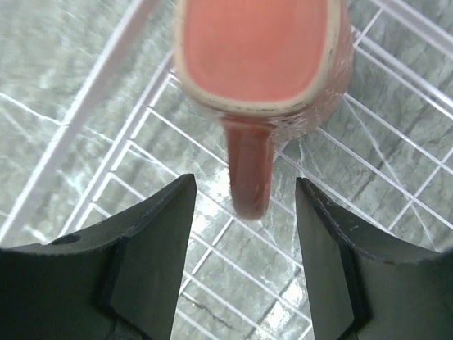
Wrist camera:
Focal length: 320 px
1. Sideways, where's the mauve mug at pixel [263, 38] compared to the fingertips? Measure in millimeters. Roughly is fine. Tell me briefly.
Best guess: 8 mm to the right.
